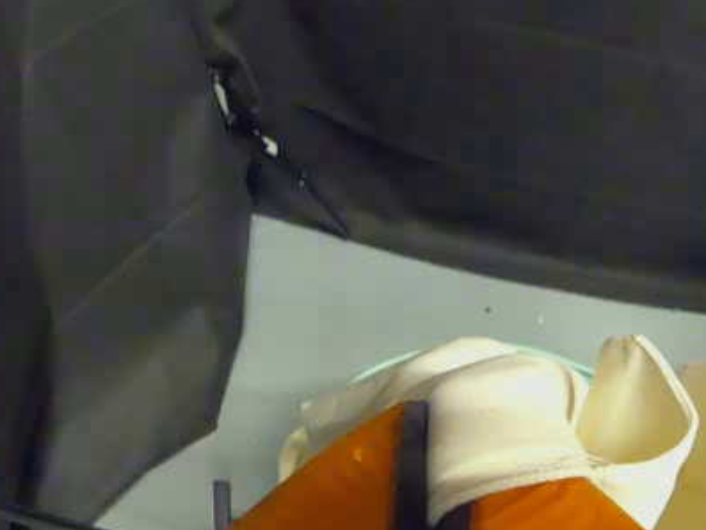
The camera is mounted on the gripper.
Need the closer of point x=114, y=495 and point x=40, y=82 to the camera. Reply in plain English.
Point x=40, y=82 is closest.
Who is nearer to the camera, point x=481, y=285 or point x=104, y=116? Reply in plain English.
Pretty sure it's point x=104, y=116.
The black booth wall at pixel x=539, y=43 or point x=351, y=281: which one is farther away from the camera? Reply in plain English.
Point x=351, y=281 is further.
